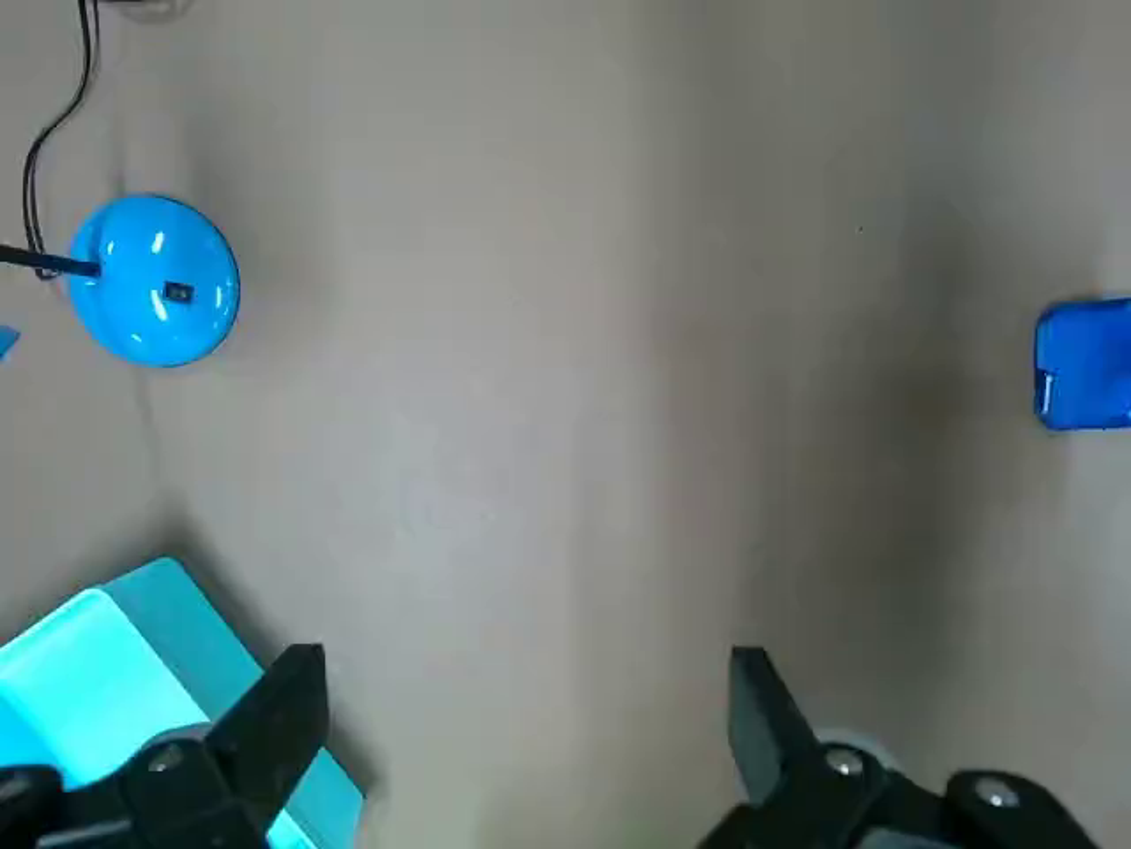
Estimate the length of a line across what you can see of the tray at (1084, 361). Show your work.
Real size ≈ 11.0 cm
Edges: (1081, 299), (1081, 430)
Size in the image = 430 - 299 = 131 px
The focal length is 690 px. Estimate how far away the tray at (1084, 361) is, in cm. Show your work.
Depth = focal length × real size / size in the image = 690 × 11.0 / 131 = 57.9 cm
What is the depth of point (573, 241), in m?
0.574
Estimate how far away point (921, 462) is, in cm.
60.4
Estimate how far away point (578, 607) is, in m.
0.628
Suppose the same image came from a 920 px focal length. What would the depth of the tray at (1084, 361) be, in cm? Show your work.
Depth = focal length × real size / size in the image = 920 × 11.0 / 131 = 77.3 cm
